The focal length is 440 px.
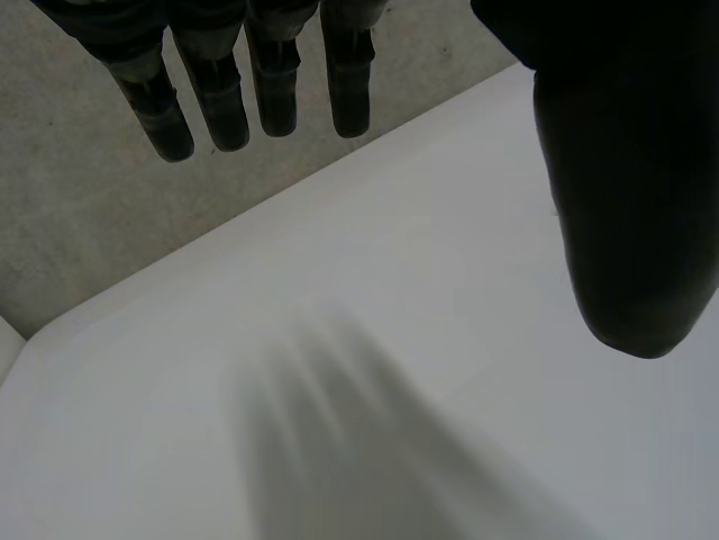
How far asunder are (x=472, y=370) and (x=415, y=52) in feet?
1.99

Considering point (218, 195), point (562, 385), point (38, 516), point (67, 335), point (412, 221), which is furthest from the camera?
point (218, 195)

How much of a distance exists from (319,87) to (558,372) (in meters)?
0.57

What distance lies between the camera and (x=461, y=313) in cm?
33.3

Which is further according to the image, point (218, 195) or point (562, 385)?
point (218, 195)

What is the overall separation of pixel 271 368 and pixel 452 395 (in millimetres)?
144

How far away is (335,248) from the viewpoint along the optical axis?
1.519 ft

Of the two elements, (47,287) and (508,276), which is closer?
(508,276)

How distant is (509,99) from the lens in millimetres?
655

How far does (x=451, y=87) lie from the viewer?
0.76 meters

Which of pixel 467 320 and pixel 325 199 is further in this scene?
pixel 325 199

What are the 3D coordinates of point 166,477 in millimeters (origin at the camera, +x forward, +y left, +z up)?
(290, 129, -135)

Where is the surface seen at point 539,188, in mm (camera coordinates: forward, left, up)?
(439, -179, 85)

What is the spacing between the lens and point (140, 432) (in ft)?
1.09

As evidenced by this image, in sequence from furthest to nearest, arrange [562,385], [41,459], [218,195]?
[218,195]
[41,459]
[562,385]

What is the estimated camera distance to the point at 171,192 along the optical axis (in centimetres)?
63.8

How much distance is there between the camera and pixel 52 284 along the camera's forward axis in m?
0.61

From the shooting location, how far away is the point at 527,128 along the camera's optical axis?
0.56 metres

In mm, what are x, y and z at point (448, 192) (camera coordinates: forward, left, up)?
(485, -97, 89)

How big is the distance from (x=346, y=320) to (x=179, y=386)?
149mm

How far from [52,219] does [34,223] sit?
0.83 inches

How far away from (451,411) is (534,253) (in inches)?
6.44

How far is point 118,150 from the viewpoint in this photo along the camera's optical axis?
59.5 centimetres
